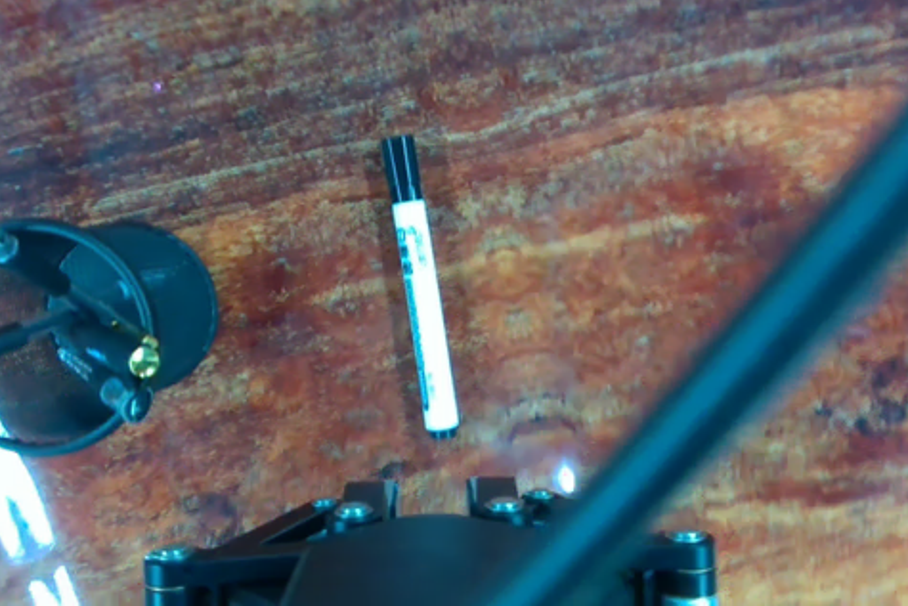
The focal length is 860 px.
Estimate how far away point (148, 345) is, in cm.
30.8
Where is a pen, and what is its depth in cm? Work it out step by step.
Position in the image: (431, 341)
Opposite edges: (397, 138), (445, 438)
Size in the image = sqrt((445 - 397)^2 + (438 - 138)^2) = 304 px
True size ≈ 14.2 cm
Depth = focal length * true size / size in the image = 860 * 14.2 / 304 = 40.2 cm
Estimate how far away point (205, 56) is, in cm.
41.2
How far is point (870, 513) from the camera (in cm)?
41.2
